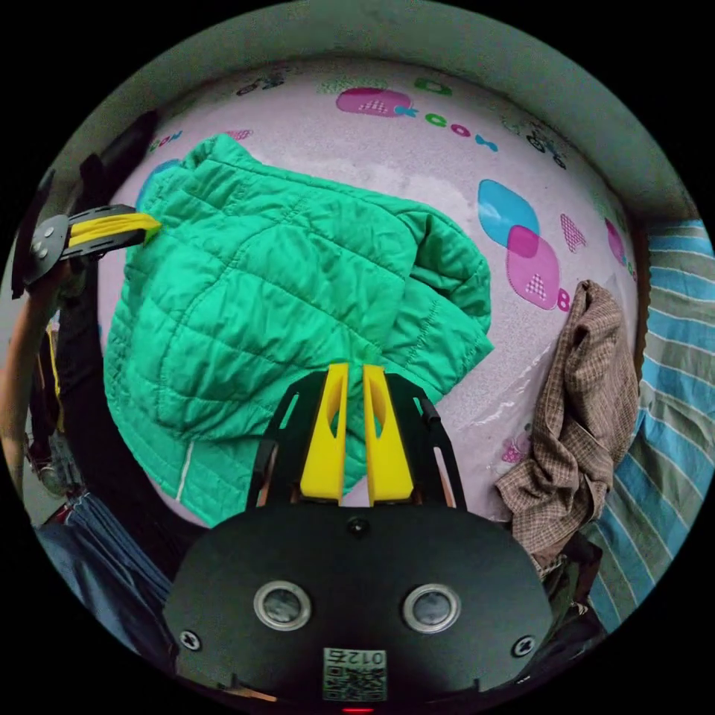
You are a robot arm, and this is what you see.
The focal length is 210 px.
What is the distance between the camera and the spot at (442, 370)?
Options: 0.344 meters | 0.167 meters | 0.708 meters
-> 0.167 meters
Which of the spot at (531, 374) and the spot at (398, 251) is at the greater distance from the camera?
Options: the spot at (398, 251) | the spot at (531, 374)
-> the spot at (531, 374)
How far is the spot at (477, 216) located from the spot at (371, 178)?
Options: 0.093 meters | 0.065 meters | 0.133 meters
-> 0.133 meters
